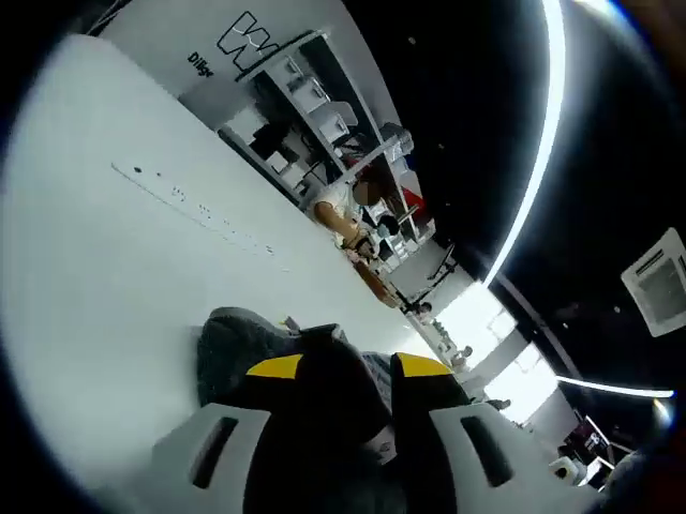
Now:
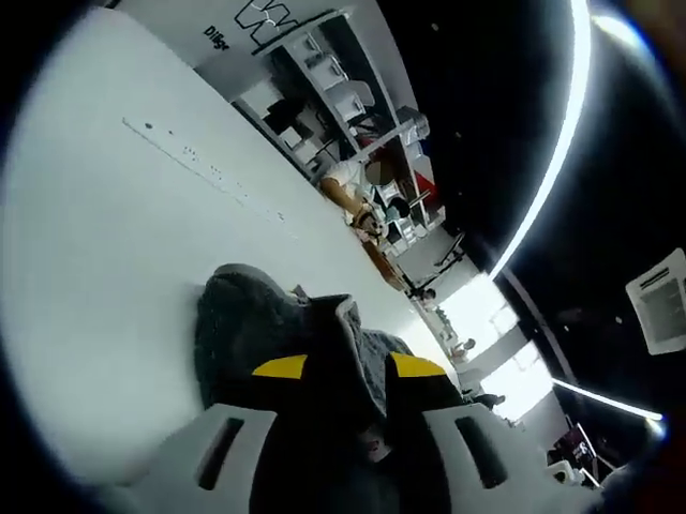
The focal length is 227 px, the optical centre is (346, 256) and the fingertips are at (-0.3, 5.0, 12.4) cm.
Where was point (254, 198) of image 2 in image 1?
[242, 233]
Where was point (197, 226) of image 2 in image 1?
[191, 271]
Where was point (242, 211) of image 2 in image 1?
[231, 249]
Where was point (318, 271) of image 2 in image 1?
[310, 299]
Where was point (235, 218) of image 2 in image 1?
[226, 259]
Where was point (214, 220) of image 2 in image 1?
[207, 262]
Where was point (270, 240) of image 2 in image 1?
[262, 276]
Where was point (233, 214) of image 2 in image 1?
[224, 255]
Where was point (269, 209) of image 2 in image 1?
[257, 243]
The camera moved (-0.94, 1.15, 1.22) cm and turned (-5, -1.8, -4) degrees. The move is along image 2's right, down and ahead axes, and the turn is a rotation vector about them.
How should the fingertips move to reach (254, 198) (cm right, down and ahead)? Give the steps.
Same point in image 1: (242, 233)
Lens distortion: small
Without the rotation = (242, 233) rotated by (5, 1.8, 4) degrees = (252, 206)
Disparity in y = 206 − 198 = 8 px, too small to triangulate
Depth ≈ 29.1 cm
Right of the camera ≈ -12.8 cm
Down from the camera ≈ -8.0 cm
From the fingertips = (right, down, depth) − fingertips = (-12.8, -8.0, 29.1) − (-0.3, 5.0, 12.4) = (-12.5, -13.0, 16.7) cm
Between the fingers? no
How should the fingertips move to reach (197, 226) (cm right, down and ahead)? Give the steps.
Same point in image 1: (191, 271)
Lens distortion: too large to triangulate
Depth ≈ 14.7 cm
Right of the camera ≈ -11.5 cm
Down from the camera ≈ -2.3 cm
From the fingertips = (right, down, depth) − fingertips = (-11.5, -2.3, 14.7) − (-0.3, 5.0, 12.4) = (-11.2, -7.3, 2.3) cm
Between the fingers? no
